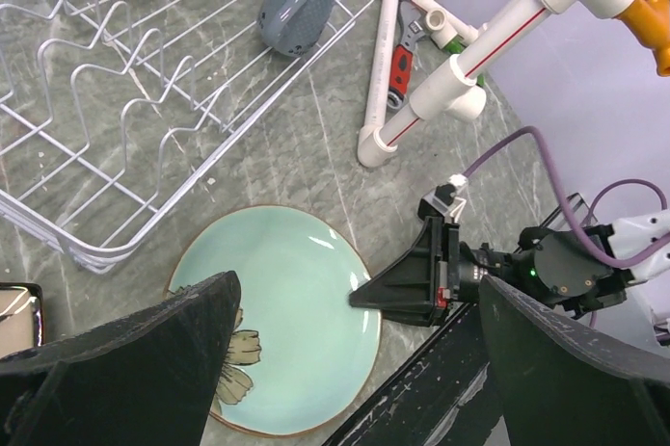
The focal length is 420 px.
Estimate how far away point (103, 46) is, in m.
0.381
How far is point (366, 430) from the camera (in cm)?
38.4
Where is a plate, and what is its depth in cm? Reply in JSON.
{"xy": [303, 347], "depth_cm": 38.1}
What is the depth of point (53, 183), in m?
0.318
